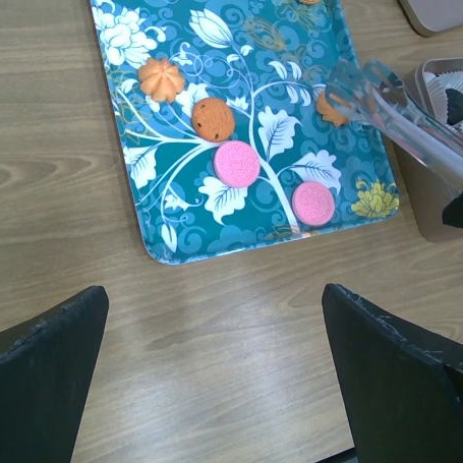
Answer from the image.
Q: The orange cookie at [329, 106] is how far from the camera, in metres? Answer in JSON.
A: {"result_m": 0.402}
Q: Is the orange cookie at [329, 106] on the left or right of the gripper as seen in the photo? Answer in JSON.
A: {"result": "right"}
